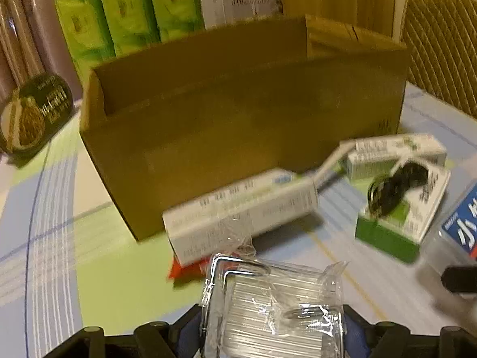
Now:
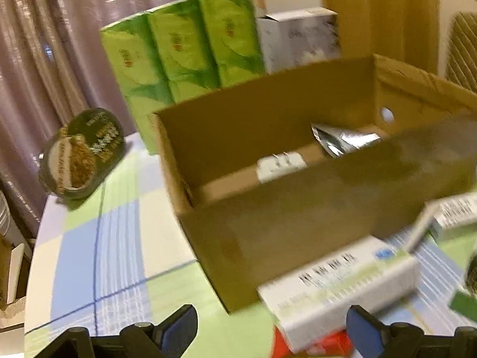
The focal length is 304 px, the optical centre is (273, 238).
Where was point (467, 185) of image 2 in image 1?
[388, 129]
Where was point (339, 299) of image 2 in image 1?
[225, 214]
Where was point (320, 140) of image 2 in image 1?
hidden
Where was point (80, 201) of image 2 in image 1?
[27, 159]
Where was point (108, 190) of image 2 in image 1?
[53, 148]
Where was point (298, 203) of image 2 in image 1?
[190, 124]
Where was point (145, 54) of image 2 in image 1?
[94, 19]
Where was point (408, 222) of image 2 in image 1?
[321, 159]
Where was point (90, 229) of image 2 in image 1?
[33, 182]
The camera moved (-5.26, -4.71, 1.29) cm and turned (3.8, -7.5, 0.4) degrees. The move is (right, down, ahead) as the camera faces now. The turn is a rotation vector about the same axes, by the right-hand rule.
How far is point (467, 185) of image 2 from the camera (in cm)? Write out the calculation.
In image 1: (388, 129)
Lens distortion: too large to triangulate
Depth ≈ 31.6 cm
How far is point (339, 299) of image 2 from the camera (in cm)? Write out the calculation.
In image 1: (225, 214)
Lens distortion: small
With the camera's turn undone = (225, 214) rotated by (-3.8, 7.5, -0.4) degrees = (265, 235)
Disparity in x = 265 - 339 = -74 px
Pixels from centre = 265 - 273 = -8 px
Depth = (focal length × move right - pixels from centre × move ahead) / disparity = (304 × (-5.26) - (-8) × 1.29) / (-74) = (-1599.04 - (-10.32)) / (-74) = -1588.72 / (-74) = 21.5 cm
